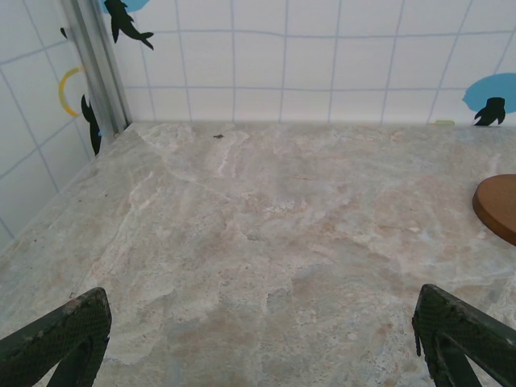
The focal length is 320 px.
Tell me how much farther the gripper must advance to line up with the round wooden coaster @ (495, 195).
19 cm
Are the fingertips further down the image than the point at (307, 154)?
yes
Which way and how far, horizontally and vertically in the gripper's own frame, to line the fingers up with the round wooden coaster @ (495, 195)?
22 cm right, 6 cm down
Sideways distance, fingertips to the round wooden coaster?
22 cm right
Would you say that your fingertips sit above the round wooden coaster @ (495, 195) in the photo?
no
